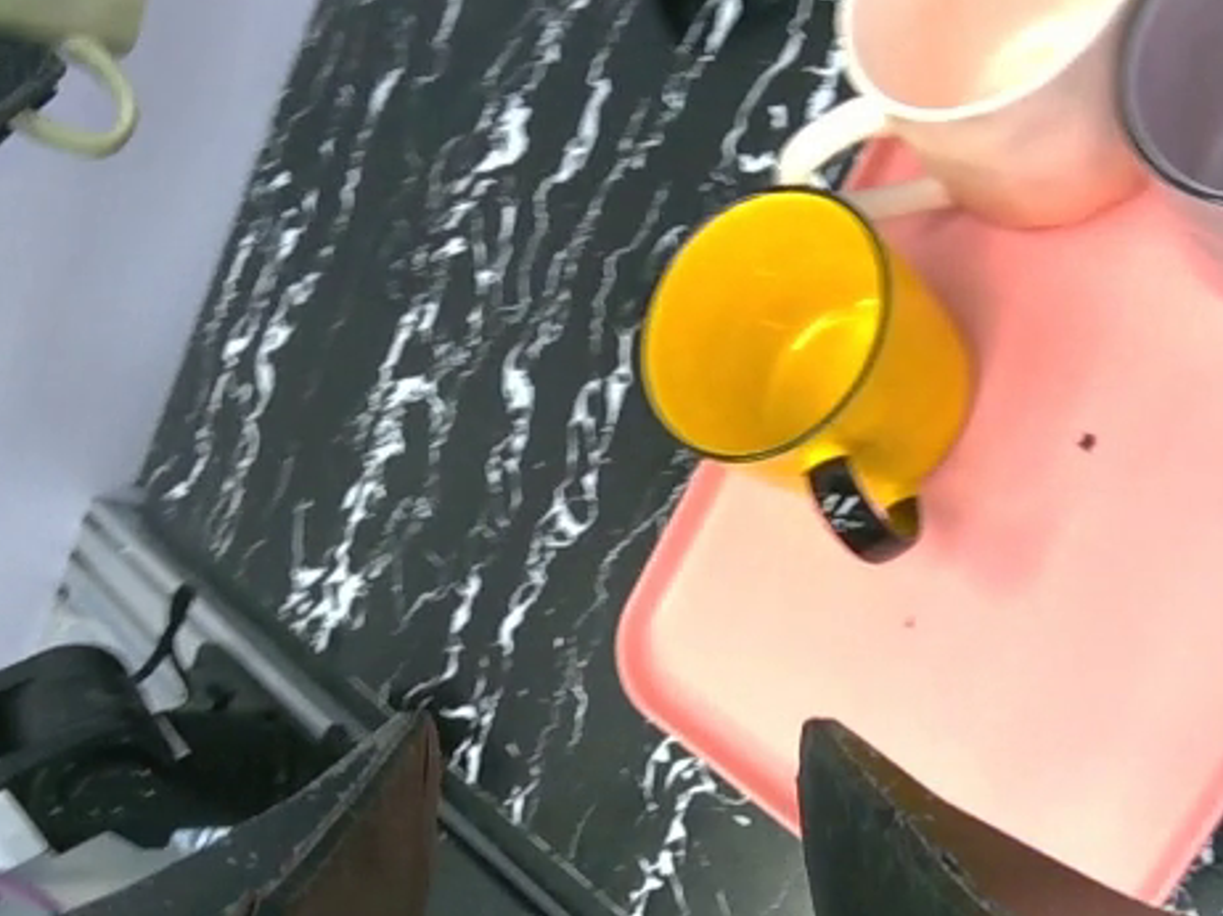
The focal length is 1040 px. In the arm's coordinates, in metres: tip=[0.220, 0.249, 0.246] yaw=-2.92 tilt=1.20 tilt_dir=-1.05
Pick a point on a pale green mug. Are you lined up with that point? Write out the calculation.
Pale green mug: pixel (70, 3)
Going straight down, the gripper lands at: (1066, 789)
Error right in the picture ≈ -0.240 m
Error up in the picture ≈ 0.267 m
Picture right, in the arm's axes = (cos(yaw), sin(yaw)) = (cos(-2.92), sin(-2.92)) = (-0.976, -0.220)
Picture up, in the arm's axes = (-sin(yaw), cos(yaw)) = (0.220, -0.976)
Move = error right · picture right + error up · picture up = -0.240 · (-0.976, -0.220) + 0.267 · (0.220, -0.976) = (0.293, -0.208) m
Goal = tip + move = (0.220, 0.249) + (0.293, -0.208) = (0.513, 0.041) m
Length of the move = √(0.293² + (-0.208)²) = 0.359 m
Lined up (within 0.02 m)? 0.359 ≥ 0.02, so no
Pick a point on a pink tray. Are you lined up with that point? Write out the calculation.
Pink tray: pixel (1187, 480)
Going straight down, the gripper lands at: (1066, 789)
Error right in the picture ≈ 0.046 m
Error up in the picture ≈ 0.092 m
Picture right, in the arm's axes = (cos(yaw), sin(yaw)) = (cos(-2.92), sin(-2.92)) = (-0.976, -0.220)
Picture up, in the arm's axes = (-sin(yaw), cos(yaw)) = (0.220, -0.976)
Move = error right · picture right + error up · picture up = 0.046 · (-0.976, -0.220) + 0.092 · (0.220, -0.976) = (-0.025, -0.100) m
Goal = tip + move = (0.220, 0.249) + (-0.025, -0.100) = (0.195, 0.149) m
Length of the move = √((-0.025)² + (-0.100)²) = 0.103 m
Lined up (within 0.02 m)? 0.103 ≥ 0.02, so no
